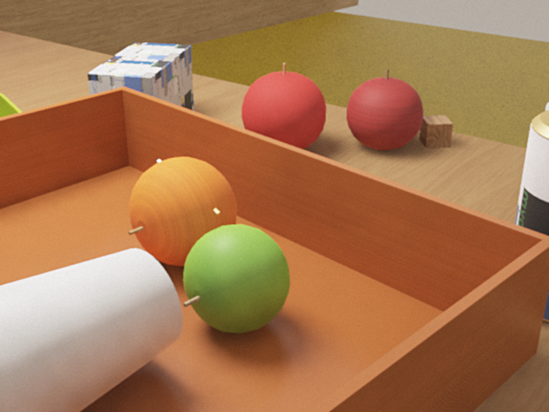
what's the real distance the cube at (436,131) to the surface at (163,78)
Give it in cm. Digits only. 26.7
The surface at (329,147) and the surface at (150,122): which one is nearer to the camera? surface at (150,122)
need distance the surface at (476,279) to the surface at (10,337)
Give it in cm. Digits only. 26.2
